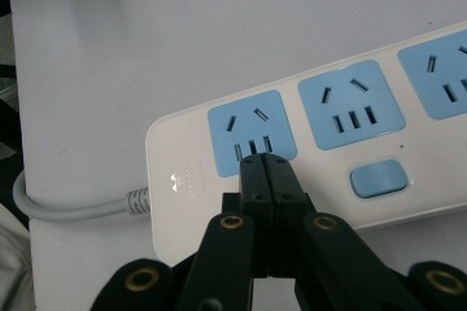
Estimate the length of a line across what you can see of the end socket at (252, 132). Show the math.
True size: about 3.4 cm
Edge pixels: (213, 144), (288, 122)
Apparent size = sqrt((288 - 213)^2 + (144 - 122)^2) = 78 px
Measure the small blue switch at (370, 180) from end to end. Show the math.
True size: about 1.9 cm
Edge pixels: (351, 185), (404, 172)
Apparent size = sqrt((404 - 351)^2 + (185 - 172)^2) = 55 px
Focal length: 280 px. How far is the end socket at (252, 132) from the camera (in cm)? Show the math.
Depth = focal length * true size / apparent size = 280 * 3.4 / 78 = 12.2 cm
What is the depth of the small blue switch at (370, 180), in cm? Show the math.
Depth = focal length * true size / apparent size = 280 * 1.9 / 55 = 9.7 cm
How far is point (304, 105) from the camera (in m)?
0.120
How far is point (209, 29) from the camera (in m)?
0.189
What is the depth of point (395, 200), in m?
0.100
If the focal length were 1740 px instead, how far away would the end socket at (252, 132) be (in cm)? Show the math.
Depth = focal length * true size / apparent size = 1740 * 3.4 / 78 = 75.8 cm
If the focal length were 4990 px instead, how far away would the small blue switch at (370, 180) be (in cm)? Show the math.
Depth = focal length * true size / apparent size = 4990 * 1.9 / 55 = 172.4 cm
